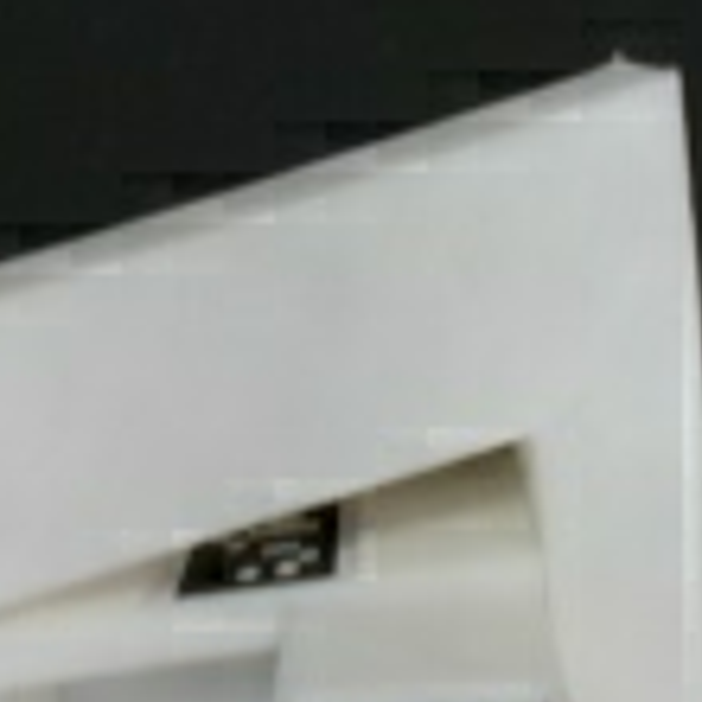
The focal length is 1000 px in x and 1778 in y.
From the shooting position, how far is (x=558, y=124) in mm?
115

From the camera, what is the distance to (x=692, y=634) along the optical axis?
12.0 centimetres

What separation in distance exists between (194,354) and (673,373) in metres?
0.06

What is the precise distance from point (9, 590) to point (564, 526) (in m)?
0.07

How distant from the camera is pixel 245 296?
0.12m

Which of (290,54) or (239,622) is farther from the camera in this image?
(290,54)

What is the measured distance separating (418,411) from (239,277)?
0.074 feet

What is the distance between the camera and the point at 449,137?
124 mm

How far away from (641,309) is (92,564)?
0.07 metres

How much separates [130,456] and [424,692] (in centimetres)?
3.8

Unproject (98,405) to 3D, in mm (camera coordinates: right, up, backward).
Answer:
(-29, -4, -119)

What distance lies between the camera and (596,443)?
4.66 inches

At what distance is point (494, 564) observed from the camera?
12.2 centimetres

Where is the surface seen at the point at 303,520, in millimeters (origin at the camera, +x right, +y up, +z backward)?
(-6, -13, -134)

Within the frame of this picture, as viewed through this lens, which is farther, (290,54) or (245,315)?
(290,54)

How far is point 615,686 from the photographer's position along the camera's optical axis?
0.396ft

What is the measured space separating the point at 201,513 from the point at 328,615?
0.02 metres

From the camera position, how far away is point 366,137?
0.468ft

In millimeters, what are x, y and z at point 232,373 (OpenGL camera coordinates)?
(-14, -1, -118)

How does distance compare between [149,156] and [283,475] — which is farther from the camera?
[149,156]

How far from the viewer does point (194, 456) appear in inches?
4.70
